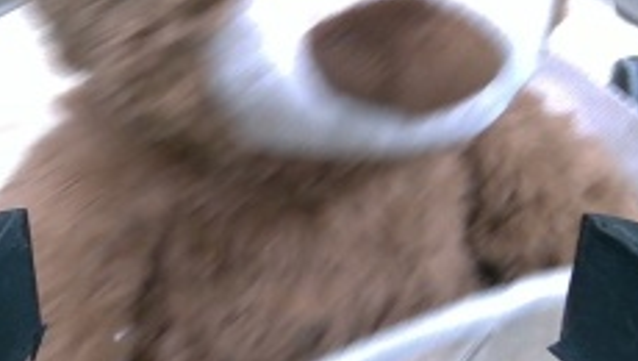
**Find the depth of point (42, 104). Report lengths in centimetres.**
approx. 35.7 cm

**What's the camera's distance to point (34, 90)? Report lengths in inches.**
approx. 14.2 in

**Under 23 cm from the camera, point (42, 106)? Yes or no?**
no

